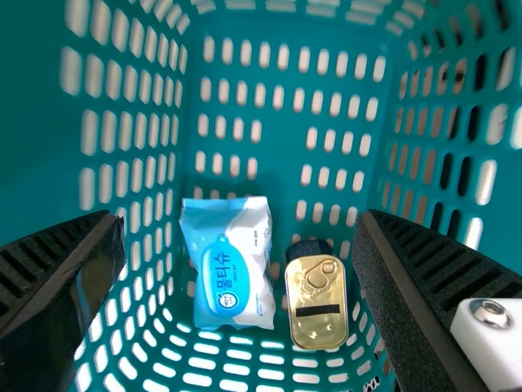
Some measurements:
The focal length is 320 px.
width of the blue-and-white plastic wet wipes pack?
Roughly 69 mm.
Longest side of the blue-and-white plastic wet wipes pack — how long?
Roughly 122 mm.
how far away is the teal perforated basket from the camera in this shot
Roughly 328 mm.
